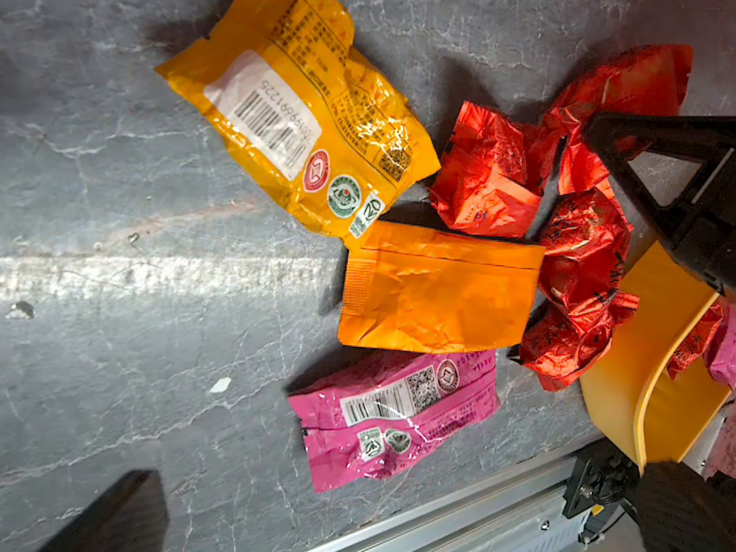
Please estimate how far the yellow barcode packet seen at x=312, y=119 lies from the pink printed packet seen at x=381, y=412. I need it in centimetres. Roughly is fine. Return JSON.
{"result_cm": 14}
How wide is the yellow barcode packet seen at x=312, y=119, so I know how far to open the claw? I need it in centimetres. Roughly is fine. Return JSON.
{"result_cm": 6}
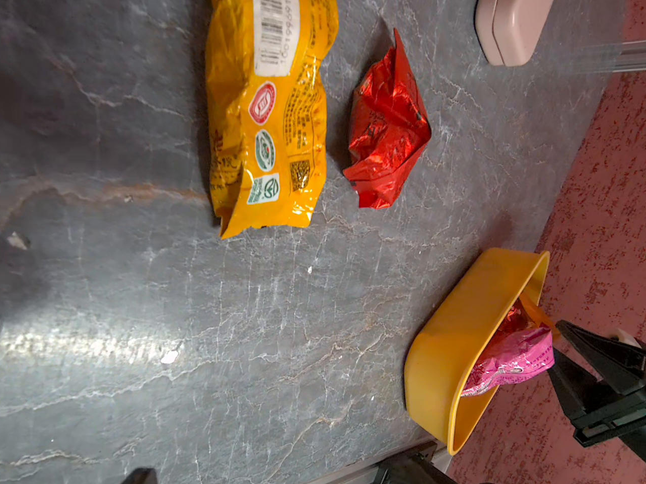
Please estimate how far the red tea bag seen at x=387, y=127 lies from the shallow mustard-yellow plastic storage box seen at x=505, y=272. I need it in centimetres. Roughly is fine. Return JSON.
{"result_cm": 30}
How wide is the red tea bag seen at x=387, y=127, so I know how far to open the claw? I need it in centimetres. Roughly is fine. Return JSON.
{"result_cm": 5}
